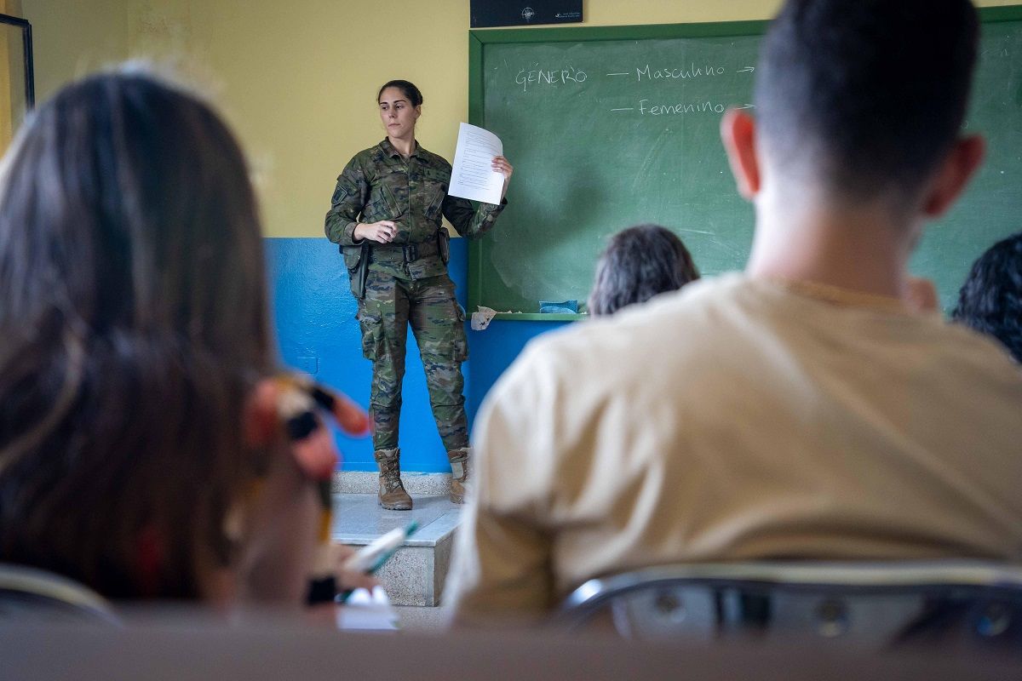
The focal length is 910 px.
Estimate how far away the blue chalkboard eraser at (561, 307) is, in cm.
440.6
